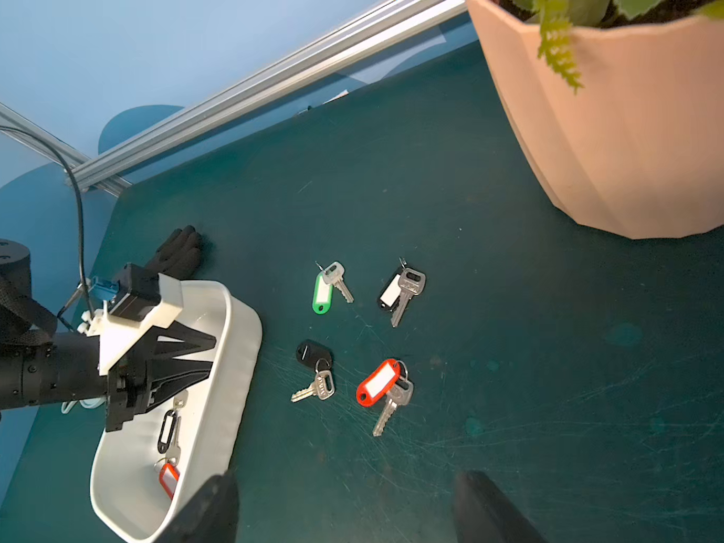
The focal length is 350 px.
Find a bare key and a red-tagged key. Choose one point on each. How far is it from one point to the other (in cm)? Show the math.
Bare key: pixel (412, 279), depth ≈ 34.0 cm
Red-tagged key: pixel (385, 377), depth ≈ 31.7 cm
Offset across the image ≈ 8.9 cm
Depth offset = 34.0 − 31.7 = 2.3 cm
Distance = √(offset across the image² + depth offset²) = √(8.9² + 2.3²) = 9.2 cm
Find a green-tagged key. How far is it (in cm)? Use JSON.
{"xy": [322, 294], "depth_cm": 39.3}
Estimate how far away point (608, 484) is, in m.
0.219
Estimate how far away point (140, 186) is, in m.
0.786
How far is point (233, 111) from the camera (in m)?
0.546
